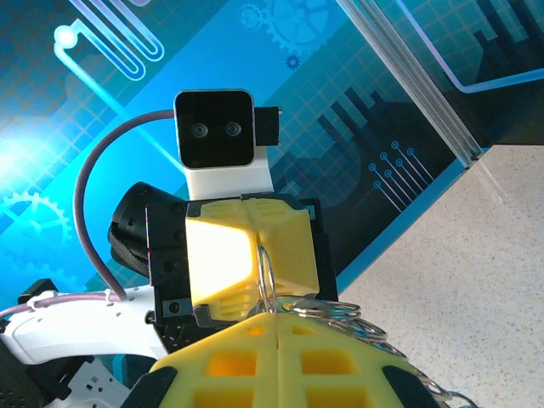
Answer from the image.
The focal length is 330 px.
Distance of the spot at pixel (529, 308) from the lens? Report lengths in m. about 0.416 metres
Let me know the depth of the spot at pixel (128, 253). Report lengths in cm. about 25.2 centimetres
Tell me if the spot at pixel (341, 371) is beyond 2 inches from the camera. yes
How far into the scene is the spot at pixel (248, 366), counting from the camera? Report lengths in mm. about 71 millimetres
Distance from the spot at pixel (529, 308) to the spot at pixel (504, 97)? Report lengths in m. about 0.387 metres
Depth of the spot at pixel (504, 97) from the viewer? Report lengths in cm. about 59.8 centimetres
